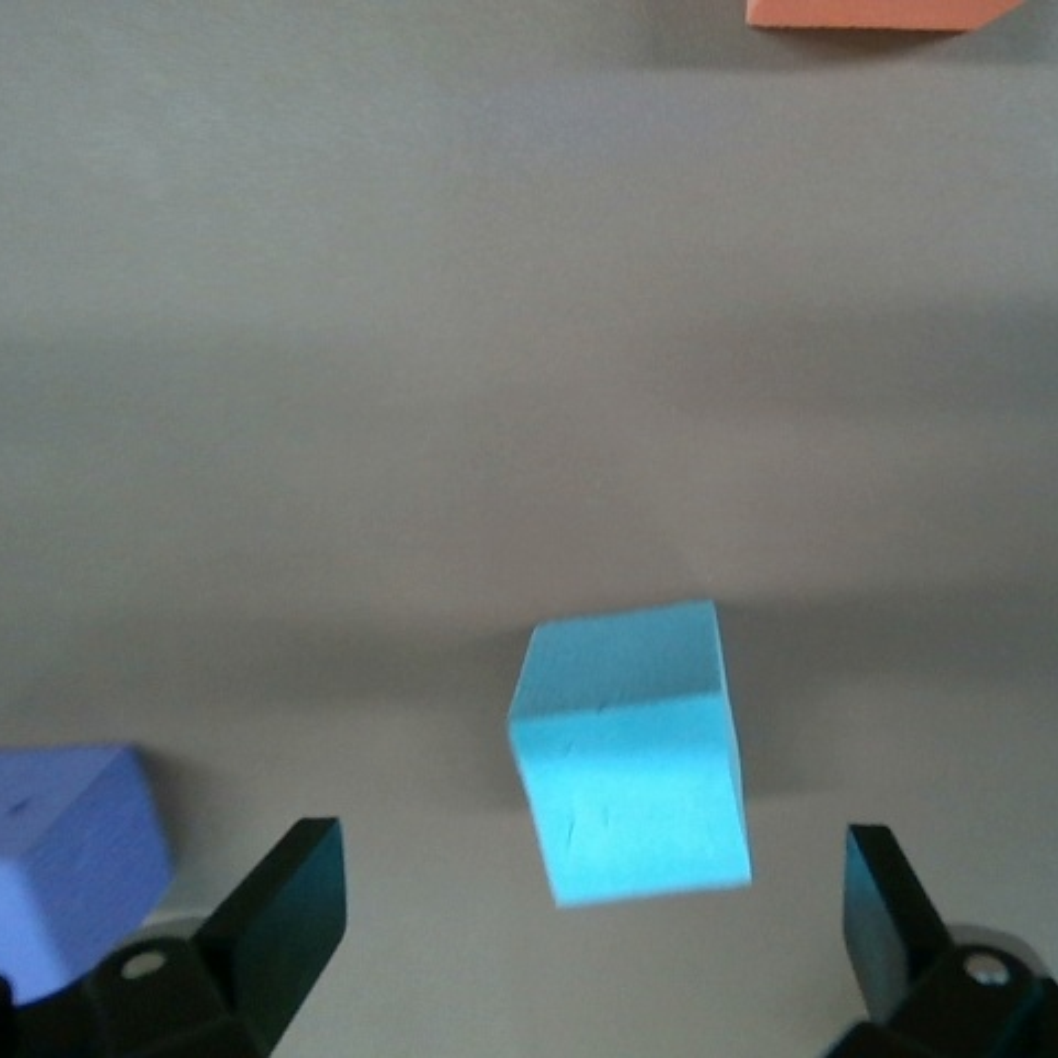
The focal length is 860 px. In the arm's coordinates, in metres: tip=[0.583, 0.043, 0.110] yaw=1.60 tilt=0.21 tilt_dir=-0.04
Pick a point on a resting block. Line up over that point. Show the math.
Resting block: at (620, 710)
Going straight down, the gripper lands at: (622, 628)
Gap right in the picture ≈ 0.001 m
Gap up in the picture ≈ -0.006 m
Picture right, in the arm's axes = (cos(yaw), sin(yaw)) = (cos(1.60), sin(1.60)) = (-0.029, 1.000)
Picture up, in the arm's axes = (-sin(yaw), cos(yaw)) = (-1.000, -0.029)
Move = gap right * picture right + gap up * picture up = 0.001 * (-0.029, 1.000) + (-0.006) * (-1.000, -0.029) = (0.006, 0.001) m
Target = tip + move = (0.583, 0.043) + (0.006, 0.001) = (0.589, 0.044) m
Distance to move = sqrt(0.006^2 + 0.001^2) = 0.006 m
Lined up before moving (within 0.02 m)? 0.006 < 0.02, so yes
